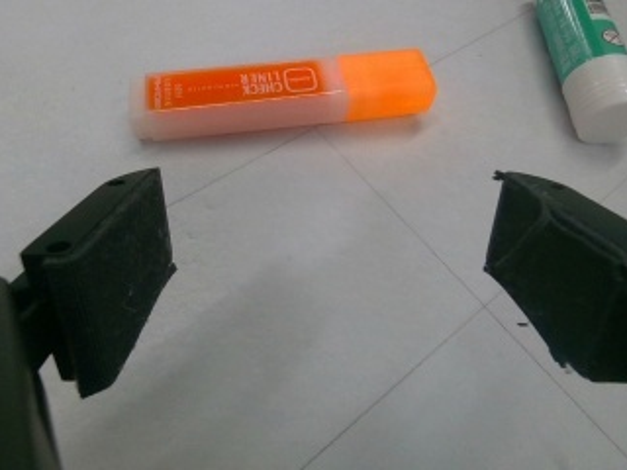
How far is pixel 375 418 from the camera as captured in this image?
124 millimetres

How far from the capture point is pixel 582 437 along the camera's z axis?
12.8 cm

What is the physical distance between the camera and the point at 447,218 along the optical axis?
159 millimetres

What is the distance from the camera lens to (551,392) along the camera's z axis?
133mm

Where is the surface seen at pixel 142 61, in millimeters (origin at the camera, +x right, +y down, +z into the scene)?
(-73, -74, 179)

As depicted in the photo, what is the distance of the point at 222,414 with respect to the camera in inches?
4.71

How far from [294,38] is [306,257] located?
110 millimetres

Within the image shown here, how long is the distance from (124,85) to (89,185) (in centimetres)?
4.9

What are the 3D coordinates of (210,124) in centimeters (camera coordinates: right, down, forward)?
(-3.8, -4.1, 15.6)

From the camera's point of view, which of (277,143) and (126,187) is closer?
(126,187)

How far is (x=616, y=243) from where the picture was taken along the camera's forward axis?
0.069 m

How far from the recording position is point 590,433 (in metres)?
0.129

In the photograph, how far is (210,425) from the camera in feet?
0.387

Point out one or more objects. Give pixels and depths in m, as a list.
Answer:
- orange highlighter [285, 93]: 0.156 m

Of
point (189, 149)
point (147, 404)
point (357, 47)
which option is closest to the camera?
point (147, 404)

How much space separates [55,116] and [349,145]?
4.53 inches

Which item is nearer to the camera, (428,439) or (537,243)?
(537,243)
